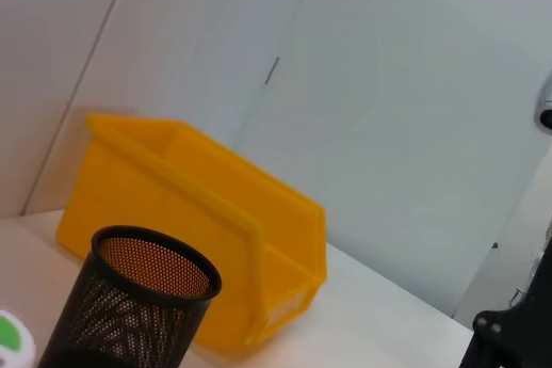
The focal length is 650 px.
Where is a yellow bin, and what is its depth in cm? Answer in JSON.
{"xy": [152, 173], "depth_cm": 52.4}
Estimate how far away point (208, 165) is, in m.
0.654
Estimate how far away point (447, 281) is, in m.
0.916
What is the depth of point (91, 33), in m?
0.554
